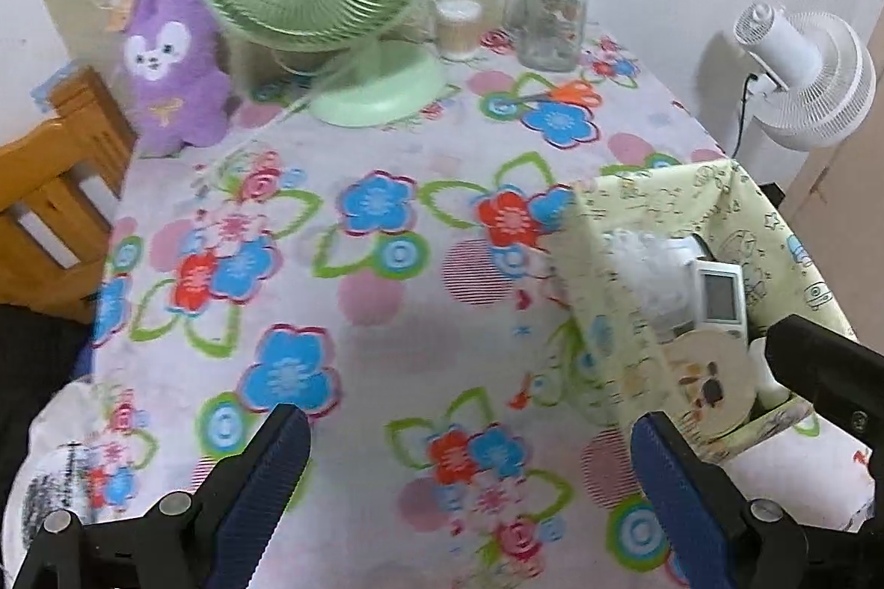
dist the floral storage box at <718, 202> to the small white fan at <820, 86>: 21 in.
